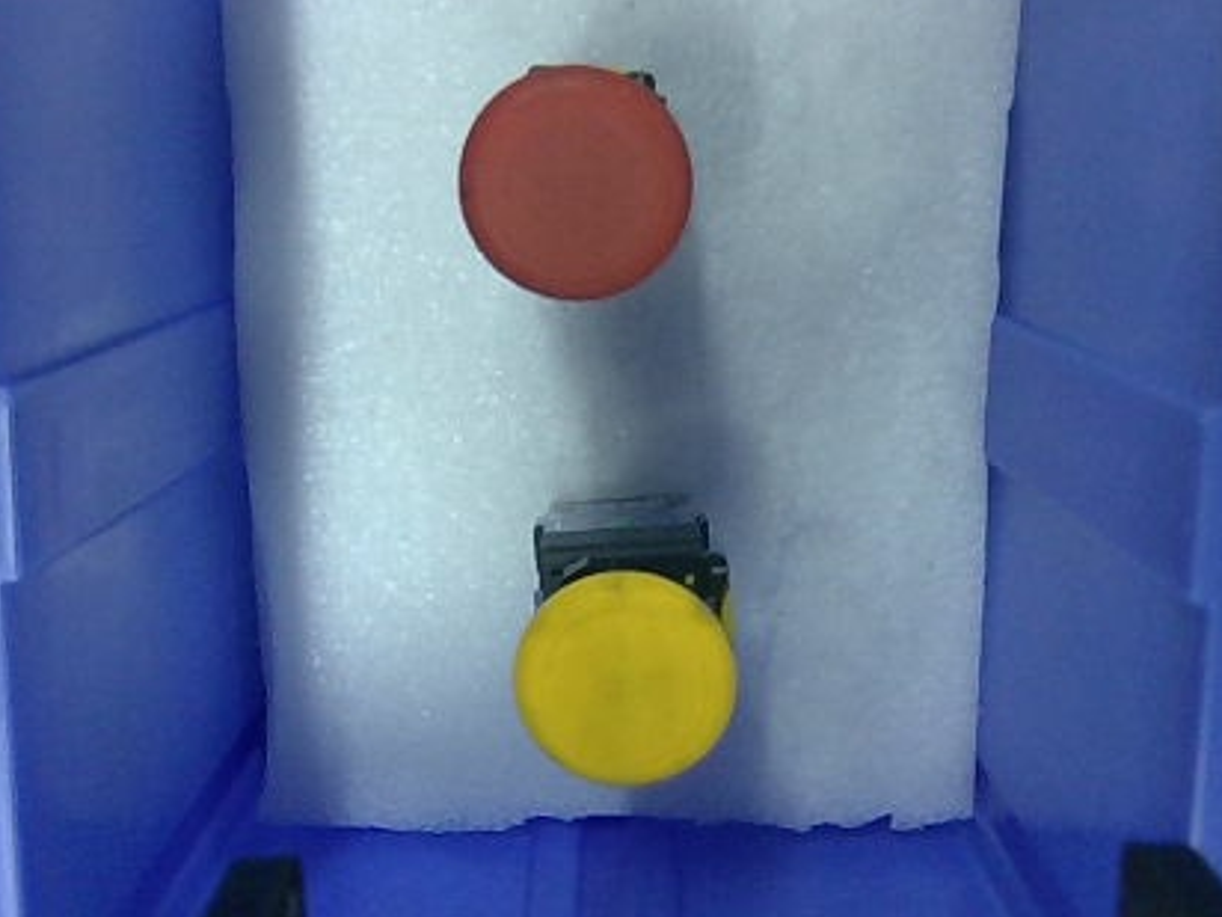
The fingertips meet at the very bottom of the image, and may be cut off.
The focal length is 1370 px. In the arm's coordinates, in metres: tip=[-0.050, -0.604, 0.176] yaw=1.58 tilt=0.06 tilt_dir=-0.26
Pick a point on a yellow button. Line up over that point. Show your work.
Yellow button: pixel (624, 669)
Where the gripper would land: (675, 670)
Error right in the image: about -0.009 m
Error up in the image: about 0.000 m
Image right, in the arm's axes = (cos(yaw), sin(yaw)) = (cos(1.58), sin(1.58)) = (-0.009, 1.000)
Image up, in the arm's axes = (-sin(yaw), cos(yaw)) = (-1.000, -0.009)
Move = error right * image right + error up * image up = -0.009 * (-0.009, 1.000) + 0.000 * (-1.000, -0.009) = (0.000, -0.009) m
New position = tip + move = (-0.050, -0.604) + (0.000, -0.009) = (-0.050, -0.613) m
Distance to move = sqrt(0.000^2 + (-0.009)^2) = 0.009 m
Already lined up (within 0.02 m)? 0.009 < 0.02, so yes
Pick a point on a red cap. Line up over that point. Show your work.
Red cap: pixel (576, 170)
Where the gripper would land: (675, 670)
Error right in the image: about -0.015 m
Error up in the image: about 0.084 m
Image right, in the arm's axes = (cos(yaw), sin(yaw)) = (cos(1.58), sin(1.58)) = (-0.009, 1.000)
Image up, in the arm's axes = (-sin(yaw), cos(yaw)) = (-1.000, -0.009)
Move = error right * image right + error up * image up = -0.015 * (-0.009, 1.000) + 0.084 * (-1.000, -0.009) = (-0.084, -0.016) m
New position = tip + move = (-0.050, -0.604) + (-0.084, -0.016) = (-0.134, -0.620) m
Distance to move = sqrt((-0.084)^2 + (-0.016)^2) = 0.086 m
Already lined up (within 0.02 m)? 0.086 >= 0.02, so no
